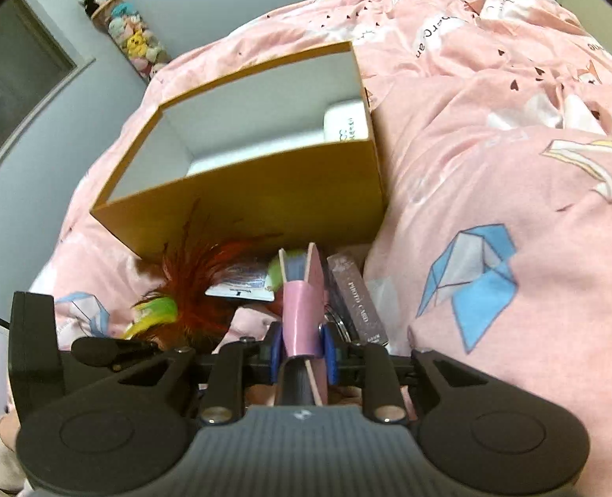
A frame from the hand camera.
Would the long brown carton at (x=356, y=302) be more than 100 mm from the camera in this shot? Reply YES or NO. YES
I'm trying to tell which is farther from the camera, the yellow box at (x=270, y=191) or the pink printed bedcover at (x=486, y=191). the yellow box
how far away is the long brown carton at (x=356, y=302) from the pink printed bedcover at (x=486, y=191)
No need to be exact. approximately 13 cm
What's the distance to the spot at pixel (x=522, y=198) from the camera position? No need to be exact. approximately 12 cm
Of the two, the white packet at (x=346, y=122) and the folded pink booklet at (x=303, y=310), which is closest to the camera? the folded pink booklet
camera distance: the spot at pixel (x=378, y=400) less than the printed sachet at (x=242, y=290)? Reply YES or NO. YES
